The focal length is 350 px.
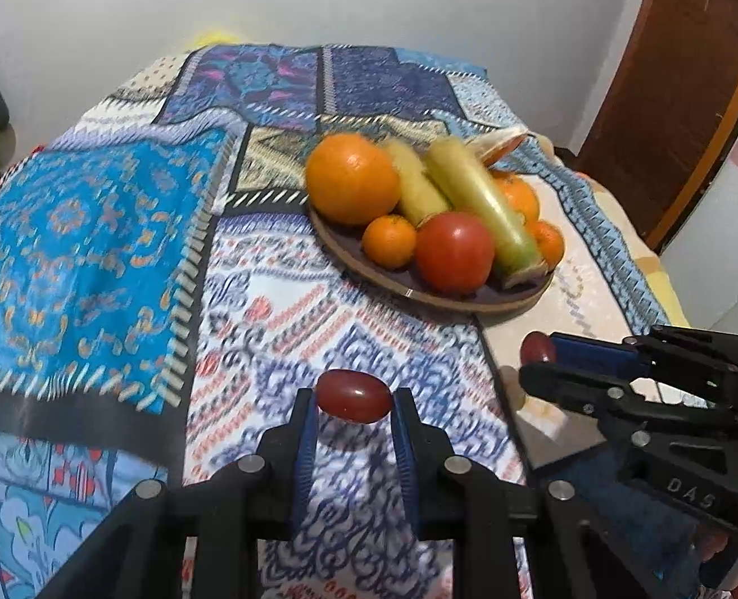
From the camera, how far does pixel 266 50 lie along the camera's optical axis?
440mm

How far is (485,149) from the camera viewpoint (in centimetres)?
22.5

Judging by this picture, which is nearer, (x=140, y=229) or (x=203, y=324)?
(x=203, y=324)

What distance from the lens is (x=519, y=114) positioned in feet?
5.240

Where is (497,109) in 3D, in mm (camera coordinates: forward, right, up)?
(471, 209, 306)

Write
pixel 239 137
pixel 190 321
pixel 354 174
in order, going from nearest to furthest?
pixel 190 321, pixel 354 174, pixel 239 137

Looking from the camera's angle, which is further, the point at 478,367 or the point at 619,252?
the point at 619,252

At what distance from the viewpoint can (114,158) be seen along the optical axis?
0.743 feet

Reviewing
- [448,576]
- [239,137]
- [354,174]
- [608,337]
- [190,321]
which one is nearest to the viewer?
[448,576]

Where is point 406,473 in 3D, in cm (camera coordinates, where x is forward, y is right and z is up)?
(8.8, 1.1, -4.9)

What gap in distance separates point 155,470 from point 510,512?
136mm

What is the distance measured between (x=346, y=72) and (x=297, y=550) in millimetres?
573

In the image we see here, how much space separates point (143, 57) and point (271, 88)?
0.963 metres

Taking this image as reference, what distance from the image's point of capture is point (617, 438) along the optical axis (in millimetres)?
92

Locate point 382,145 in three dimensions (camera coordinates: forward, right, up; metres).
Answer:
(0.270, 0.012, 0.129)

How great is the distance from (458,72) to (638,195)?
1.694 metres

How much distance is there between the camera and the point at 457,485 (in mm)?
72

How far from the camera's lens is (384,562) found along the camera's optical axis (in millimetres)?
114

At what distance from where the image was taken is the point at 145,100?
12.30 inches

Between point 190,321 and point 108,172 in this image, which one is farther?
point 108,172

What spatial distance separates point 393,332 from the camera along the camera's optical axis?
0.651ft

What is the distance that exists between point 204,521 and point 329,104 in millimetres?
450

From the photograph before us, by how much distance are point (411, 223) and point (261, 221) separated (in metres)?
0.104
